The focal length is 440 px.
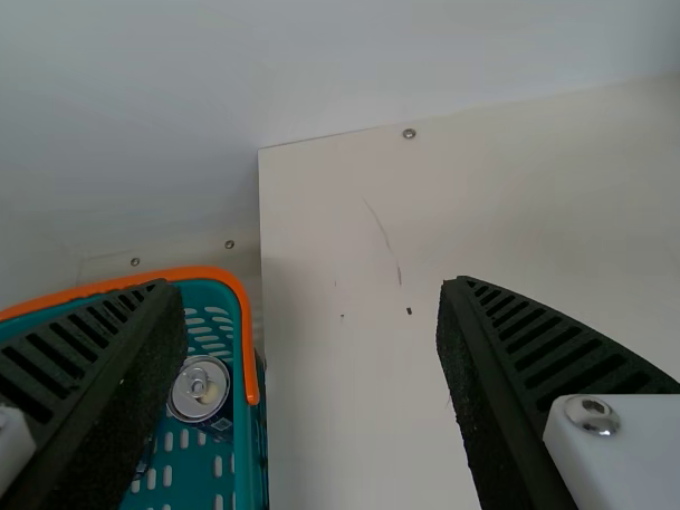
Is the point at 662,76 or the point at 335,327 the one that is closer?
the point at 335,327

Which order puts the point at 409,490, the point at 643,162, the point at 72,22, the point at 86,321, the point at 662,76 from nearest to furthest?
the point at 86,321 → the point at 409,490 → the point at 72,22 → the point at 643,162 → the point at 662,76

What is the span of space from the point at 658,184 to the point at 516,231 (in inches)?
5.61

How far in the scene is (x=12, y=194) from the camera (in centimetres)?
49.9

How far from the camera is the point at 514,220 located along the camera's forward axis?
404mm

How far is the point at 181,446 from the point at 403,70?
0.459 metres

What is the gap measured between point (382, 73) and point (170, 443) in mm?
452

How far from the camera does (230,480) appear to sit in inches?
17.75

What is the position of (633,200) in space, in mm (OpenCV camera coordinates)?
(271, -51, 398)

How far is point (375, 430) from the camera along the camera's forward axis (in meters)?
0.331

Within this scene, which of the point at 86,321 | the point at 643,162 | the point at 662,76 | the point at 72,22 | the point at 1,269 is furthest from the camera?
the point at 1,269

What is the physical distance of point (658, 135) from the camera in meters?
0.429

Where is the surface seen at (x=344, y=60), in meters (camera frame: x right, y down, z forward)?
(0.004, -0.183, 0.408)

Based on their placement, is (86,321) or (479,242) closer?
(86,321)

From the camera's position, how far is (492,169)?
0.436 metres

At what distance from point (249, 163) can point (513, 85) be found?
302mm

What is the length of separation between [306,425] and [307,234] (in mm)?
176

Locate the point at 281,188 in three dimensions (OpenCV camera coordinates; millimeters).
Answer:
(-61, -71, 460)

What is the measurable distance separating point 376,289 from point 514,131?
0.758 feet

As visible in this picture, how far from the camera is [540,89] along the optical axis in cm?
46.3

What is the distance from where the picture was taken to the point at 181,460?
0.468 m

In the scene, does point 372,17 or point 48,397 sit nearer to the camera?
point 48,397

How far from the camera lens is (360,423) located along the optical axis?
0.335 m
